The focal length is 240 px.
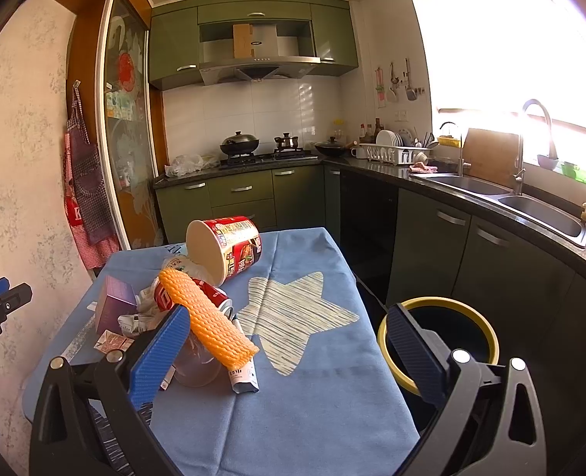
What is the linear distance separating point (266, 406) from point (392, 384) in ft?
0.474

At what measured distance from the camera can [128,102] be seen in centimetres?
103.1

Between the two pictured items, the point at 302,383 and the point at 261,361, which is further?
the point at 261,361

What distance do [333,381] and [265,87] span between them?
7.371 feet

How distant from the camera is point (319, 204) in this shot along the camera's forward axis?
1.816m

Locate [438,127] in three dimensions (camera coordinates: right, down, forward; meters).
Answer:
(0.927, -0.705, 1.186)

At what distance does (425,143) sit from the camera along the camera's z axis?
3.996ft

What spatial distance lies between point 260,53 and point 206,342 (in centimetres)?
201.6

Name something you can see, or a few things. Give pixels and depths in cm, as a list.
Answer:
- yellow-rimmed black bin (441, 302): 39.5 cm

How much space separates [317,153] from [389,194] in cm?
105.6

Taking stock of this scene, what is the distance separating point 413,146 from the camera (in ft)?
4.340

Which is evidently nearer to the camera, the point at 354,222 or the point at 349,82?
the point at 354,222

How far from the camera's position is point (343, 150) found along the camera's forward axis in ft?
5.908

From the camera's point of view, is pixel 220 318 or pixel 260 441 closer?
pixel 260 441

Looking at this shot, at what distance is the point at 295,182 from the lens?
1.712 metres

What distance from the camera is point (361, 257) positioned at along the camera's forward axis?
4.642 ft

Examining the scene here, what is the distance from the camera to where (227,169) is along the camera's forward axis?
1.606 metres

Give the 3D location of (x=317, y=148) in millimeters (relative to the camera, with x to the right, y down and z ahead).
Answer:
(205, -737, 1866)
